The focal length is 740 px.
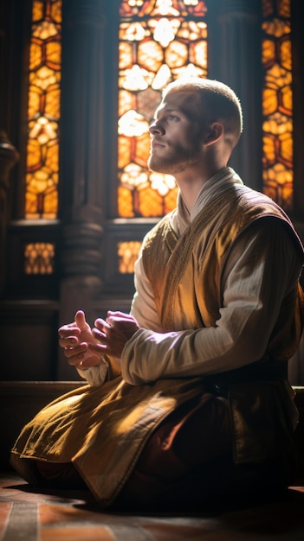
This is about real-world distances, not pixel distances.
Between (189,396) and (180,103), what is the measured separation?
949 mm

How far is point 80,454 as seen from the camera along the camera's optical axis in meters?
1.98

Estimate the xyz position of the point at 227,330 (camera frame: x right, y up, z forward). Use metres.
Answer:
(0.20, -0.16, 1.97)

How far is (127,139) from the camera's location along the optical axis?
17.0 feet

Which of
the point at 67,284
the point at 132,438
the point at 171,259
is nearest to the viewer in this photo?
the point at 132,438

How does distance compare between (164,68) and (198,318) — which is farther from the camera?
(164,68)

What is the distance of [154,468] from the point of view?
1.90 metres

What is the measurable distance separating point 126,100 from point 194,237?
3.16 meters

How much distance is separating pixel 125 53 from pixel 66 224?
4.42 ft

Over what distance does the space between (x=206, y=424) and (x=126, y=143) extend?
3479 millimetres

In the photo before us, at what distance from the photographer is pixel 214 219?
7.34 ft

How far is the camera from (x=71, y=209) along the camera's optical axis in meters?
4.96

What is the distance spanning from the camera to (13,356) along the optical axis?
15.7 feet

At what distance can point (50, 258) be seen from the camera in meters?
5.08

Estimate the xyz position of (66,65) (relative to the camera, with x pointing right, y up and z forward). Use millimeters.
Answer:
(-605, 1451, 5250)

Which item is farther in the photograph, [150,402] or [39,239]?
[39,239]

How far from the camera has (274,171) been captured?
510cm

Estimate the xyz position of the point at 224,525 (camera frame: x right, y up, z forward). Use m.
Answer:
(0.16, -0.57, 1.67)

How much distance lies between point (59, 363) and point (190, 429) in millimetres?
2812

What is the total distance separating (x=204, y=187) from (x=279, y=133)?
2922 millimetres

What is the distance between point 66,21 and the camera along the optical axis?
17.5ft

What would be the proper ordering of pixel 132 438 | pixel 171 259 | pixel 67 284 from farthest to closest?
pixel 67 284, pixel 171 259, pixel 132 438
